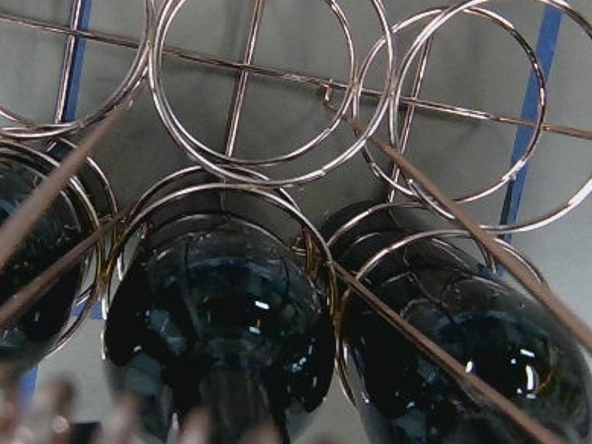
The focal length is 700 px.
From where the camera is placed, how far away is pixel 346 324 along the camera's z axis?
0.831 feet

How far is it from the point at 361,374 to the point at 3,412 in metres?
0.138

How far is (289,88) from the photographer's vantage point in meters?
0.352

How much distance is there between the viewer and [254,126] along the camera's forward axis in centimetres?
35.4

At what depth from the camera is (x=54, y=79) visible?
336mm

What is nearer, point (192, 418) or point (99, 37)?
point (192, 418)

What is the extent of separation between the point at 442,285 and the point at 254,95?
16.0 centimetres

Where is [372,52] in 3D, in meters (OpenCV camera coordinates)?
(0.036, -0.081, 0.336)

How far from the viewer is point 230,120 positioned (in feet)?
1.150

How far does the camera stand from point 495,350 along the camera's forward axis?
20.5cm

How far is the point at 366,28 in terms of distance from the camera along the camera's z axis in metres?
0.351

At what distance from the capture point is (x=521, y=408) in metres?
0.199

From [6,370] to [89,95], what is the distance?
18.9 centimetres

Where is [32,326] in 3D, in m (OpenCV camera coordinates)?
(-0.074, 0.029, 0.193)

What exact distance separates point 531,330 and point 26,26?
264 mm

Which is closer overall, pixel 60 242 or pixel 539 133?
pixel 60 242

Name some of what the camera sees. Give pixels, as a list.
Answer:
- empty rings [23, 3]
- bottles [222, 330]

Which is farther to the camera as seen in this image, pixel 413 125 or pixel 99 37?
pixel 413 125
